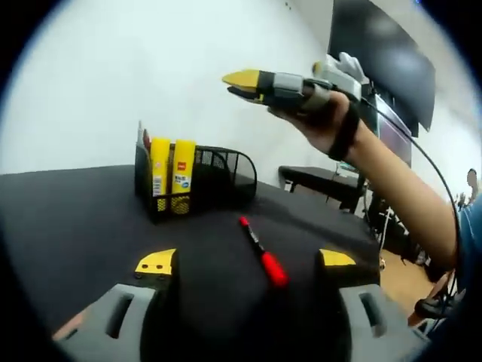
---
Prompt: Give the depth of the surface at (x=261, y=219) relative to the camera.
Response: 26.7cm

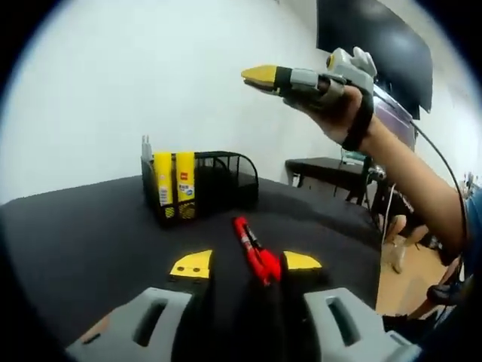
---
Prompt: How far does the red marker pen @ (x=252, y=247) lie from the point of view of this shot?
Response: 18.8cm

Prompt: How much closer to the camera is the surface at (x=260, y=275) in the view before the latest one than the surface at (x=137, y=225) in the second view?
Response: 7.2cm

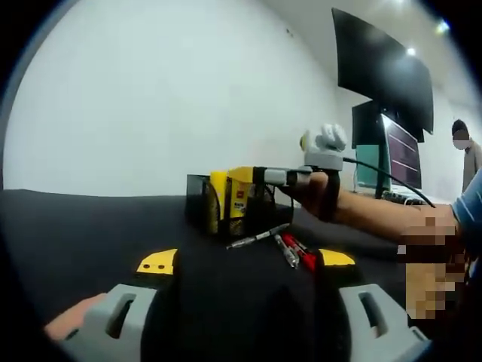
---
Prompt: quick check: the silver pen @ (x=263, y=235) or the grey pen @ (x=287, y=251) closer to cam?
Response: the grey pen

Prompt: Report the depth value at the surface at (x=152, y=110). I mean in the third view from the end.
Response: 45.0cm

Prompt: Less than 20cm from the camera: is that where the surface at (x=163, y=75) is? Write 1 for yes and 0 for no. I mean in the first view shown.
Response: 0

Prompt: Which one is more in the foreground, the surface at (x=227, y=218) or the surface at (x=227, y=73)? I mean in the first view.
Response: the surface at (x=227, y=218)

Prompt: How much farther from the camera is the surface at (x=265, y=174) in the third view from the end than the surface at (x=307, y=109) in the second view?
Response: 83.4cm

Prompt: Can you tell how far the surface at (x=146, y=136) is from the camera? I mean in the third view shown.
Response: 46.0cm

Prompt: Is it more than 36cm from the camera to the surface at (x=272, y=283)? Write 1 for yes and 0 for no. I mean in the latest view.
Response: 0

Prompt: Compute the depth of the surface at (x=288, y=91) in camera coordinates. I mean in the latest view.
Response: 95.5cm

